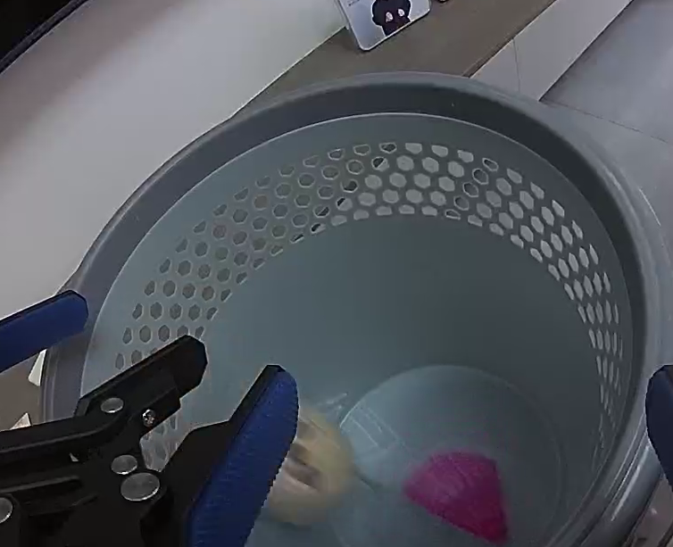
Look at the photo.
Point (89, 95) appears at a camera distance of 70.9 cm.
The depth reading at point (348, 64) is 87.7 cm.
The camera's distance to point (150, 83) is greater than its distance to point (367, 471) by 38.5 cm.
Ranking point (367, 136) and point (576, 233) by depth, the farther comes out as point (367, 136).
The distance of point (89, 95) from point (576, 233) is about 72.0 cm.
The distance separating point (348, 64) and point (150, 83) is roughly 33.3 cm.
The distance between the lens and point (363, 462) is 38.9 cm.
